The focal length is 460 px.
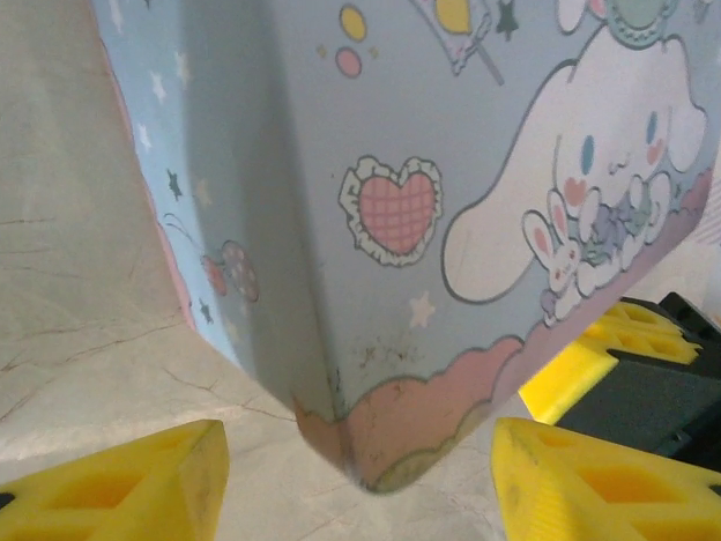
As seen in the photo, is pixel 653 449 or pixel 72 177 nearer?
pixel 72 177

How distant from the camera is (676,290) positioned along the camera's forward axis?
1.458 ft

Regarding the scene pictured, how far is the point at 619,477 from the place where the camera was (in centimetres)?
7.1

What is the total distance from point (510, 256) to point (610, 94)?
0.045 meters

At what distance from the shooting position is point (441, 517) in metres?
0.238

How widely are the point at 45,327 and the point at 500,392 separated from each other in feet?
0.336

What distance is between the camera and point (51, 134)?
0.312 feet

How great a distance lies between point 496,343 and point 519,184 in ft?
0.102

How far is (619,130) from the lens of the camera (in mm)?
104

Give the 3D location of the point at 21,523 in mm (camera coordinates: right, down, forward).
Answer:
(-43, 32, 57)

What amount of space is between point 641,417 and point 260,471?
12.5cm

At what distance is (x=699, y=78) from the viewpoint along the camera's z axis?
127mm

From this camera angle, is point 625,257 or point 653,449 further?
point 653,449

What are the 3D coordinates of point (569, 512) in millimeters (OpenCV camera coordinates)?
(29, 34, 62)

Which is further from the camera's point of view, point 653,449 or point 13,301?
point 653,449

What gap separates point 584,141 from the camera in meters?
0.095

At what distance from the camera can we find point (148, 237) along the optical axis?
0.113m

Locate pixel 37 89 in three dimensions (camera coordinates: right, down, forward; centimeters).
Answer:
(-6.7, -3.7, 9.2)

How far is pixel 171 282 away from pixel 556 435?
9.6cm

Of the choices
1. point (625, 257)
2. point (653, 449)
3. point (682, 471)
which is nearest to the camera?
point (682, 471)

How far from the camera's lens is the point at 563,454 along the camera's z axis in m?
0.073

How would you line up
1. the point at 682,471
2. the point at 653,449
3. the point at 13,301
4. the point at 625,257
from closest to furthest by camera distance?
the point at 682,471 < the point at 13,301 < the point at 625,257 < the point at 653,449

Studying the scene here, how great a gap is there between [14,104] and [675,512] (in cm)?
13.2
